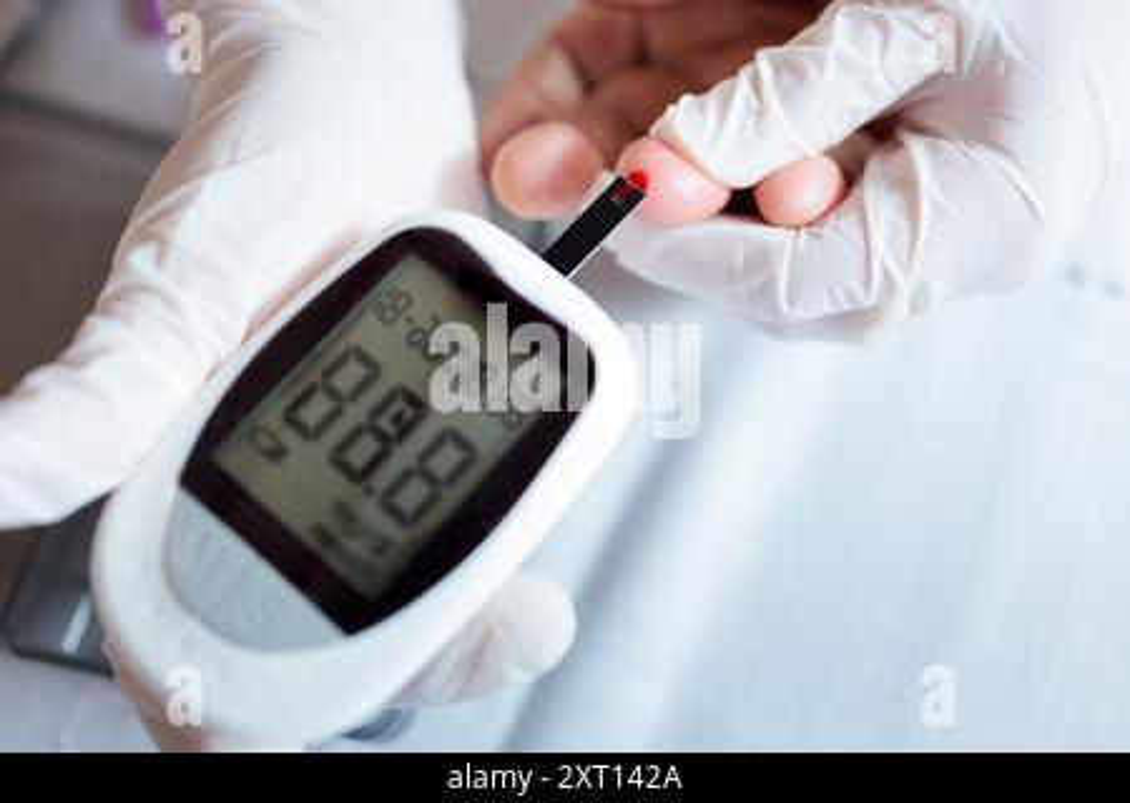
farther from camera: the spot at pixel (694, 372) than the digital display screen? (Y/N)

Y

The spot at pixel (932, 56) farther than the white device body at (262, 608) by? Use inches.

1.7 inches

depth from camera for the test strip
Use inches.

10.0 inches

I need to know which of the spot at pixel (945, 503) and the glucometer is farther from the camera.

The spot at pixel (945, 503)

What depth would a depth sensor at the camera report for the spot at pixel (352, 375)? Use inches.

9.6 inches

Any idea how far the white device body at (262, 608) is from the digital display screen at (372, 432)? Use inches.

1.2 inches

